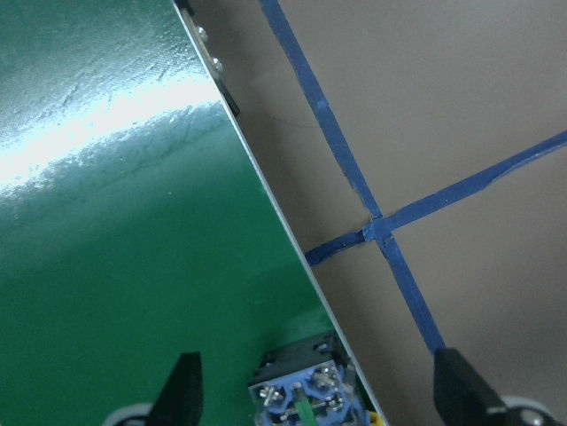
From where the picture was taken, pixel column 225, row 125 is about 0.175 m away.
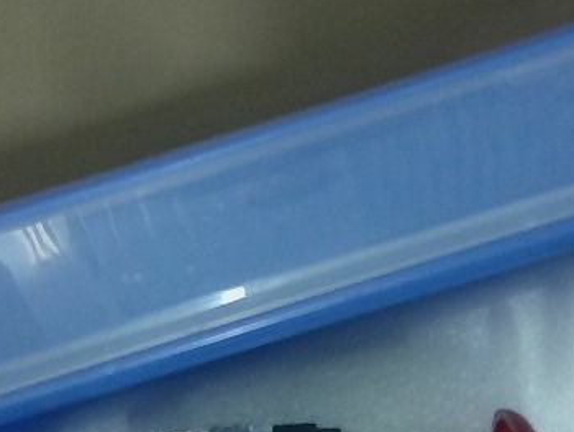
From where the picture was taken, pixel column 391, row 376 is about 0.174 m away.
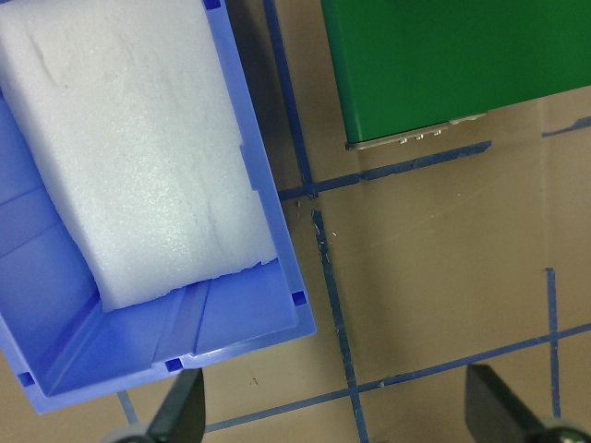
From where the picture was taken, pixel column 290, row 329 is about 0.294 m away.
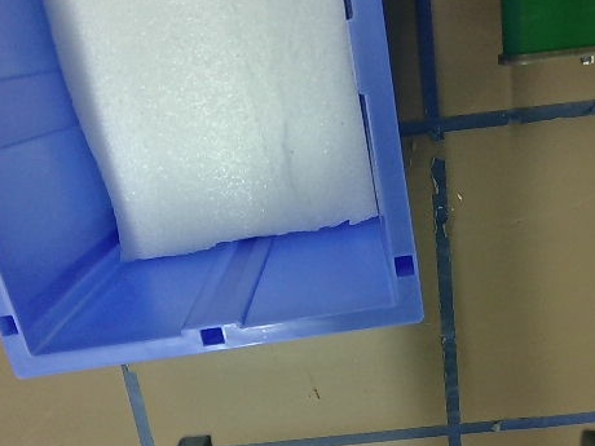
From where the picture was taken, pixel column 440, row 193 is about 0.397 m away.
